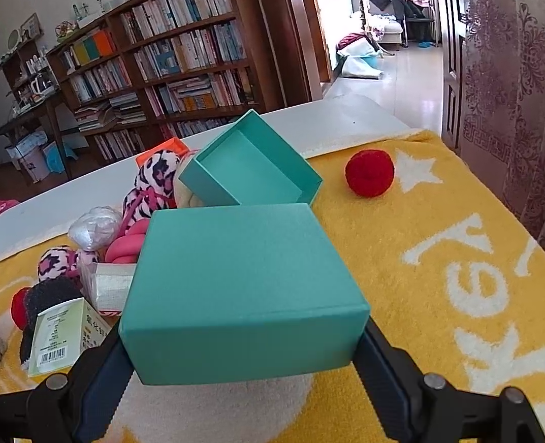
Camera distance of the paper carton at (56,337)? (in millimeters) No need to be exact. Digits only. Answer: 144
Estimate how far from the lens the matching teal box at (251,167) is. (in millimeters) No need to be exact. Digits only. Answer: 254
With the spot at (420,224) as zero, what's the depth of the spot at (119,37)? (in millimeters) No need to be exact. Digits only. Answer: 1219
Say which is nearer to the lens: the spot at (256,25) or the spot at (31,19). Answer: spot at (256,25)
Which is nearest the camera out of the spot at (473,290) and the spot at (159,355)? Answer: spot at (159,355)
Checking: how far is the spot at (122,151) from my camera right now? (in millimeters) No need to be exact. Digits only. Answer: 2131
